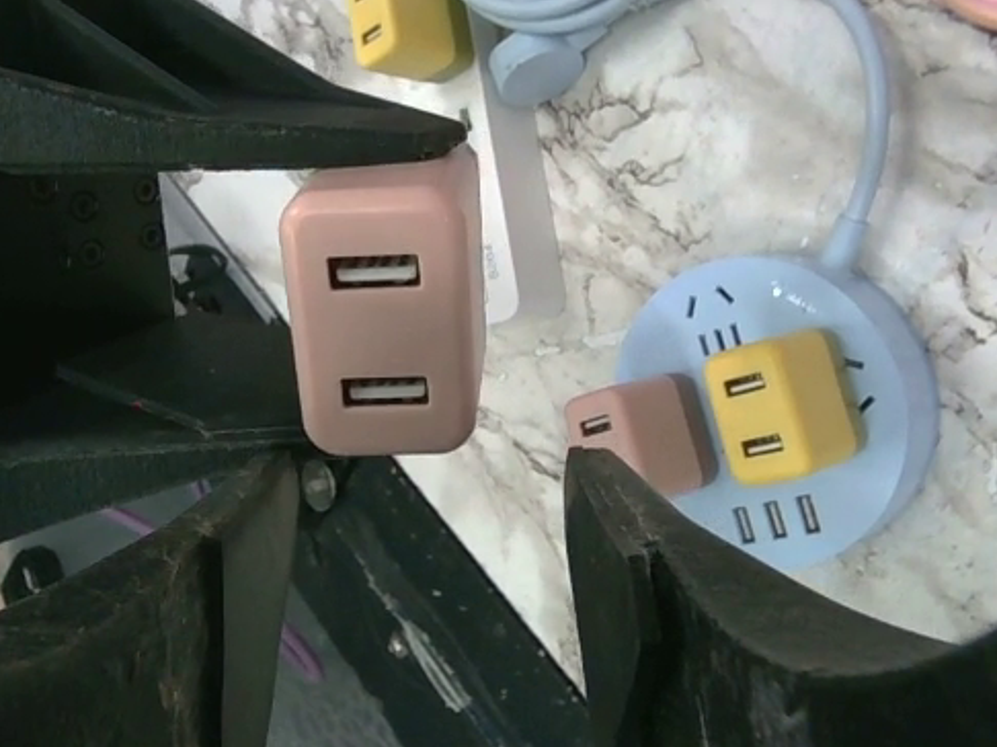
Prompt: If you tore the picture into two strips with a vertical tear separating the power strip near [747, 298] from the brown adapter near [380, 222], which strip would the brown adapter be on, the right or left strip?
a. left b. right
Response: a

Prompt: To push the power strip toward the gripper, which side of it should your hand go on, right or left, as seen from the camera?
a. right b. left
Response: a

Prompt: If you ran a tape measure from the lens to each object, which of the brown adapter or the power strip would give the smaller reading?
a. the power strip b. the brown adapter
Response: b

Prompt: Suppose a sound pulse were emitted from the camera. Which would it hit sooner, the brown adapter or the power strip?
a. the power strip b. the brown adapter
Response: b

